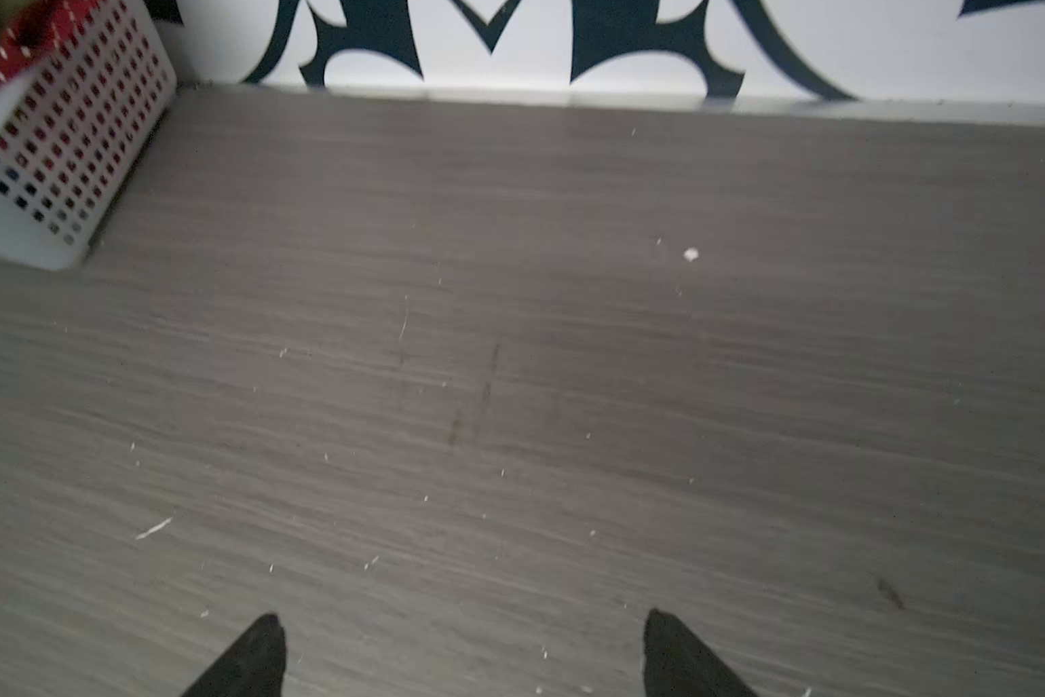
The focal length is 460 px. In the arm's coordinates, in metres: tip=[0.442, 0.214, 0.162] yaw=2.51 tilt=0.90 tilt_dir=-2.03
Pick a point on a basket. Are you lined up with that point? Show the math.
Basket: pixel (15, 199)
Spot straight below the gripper: (527, 609)
Error right in the picture ≈ -0.308 m
Error up in the picture ≈ 0.229 m
Picture right, in the arm's axes = (cos(yaw), sin(yaw)) = (cos(2.51), sin(2.51)) = (-0.807, 0.590)
Picture up, in the arm's axes = (-sin(yaw), cos(yaw)) = (-0.590, -0.807)
Move = error right * picture right + error up * picture up = -0.308 * (-0.807, 0.590) + 0.229 * (-0.590, -0.807) = (0.113, -0.367) m
New position = tip + move = (0.442, 0.214) + (0.113, -0.367) = (0.555, -0.153) m
Length of the move = sqrt(0.113^2 + (-0.367)^2) = 0.384 m
Lined up (within 0.02 m)? 0.384 >= 0.02, so no
